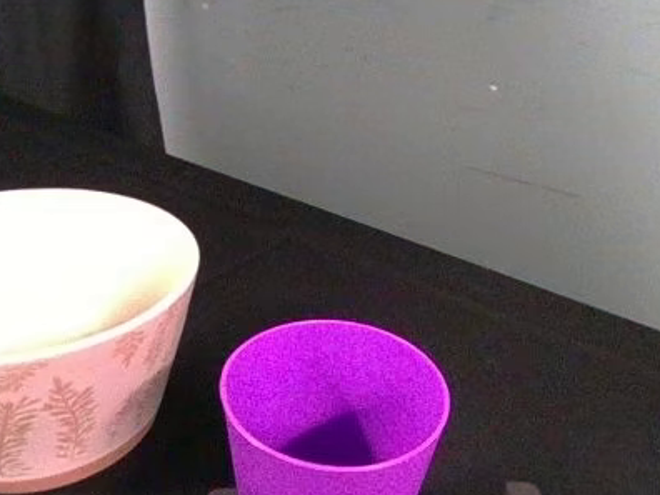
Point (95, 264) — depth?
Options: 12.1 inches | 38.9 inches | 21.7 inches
12.1 inches
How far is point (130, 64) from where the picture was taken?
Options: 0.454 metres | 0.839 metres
0.839 metres
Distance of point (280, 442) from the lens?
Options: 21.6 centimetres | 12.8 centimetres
21.6 centimetres
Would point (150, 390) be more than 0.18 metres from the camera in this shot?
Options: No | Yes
Yes
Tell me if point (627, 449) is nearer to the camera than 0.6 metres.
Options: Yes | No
Yes
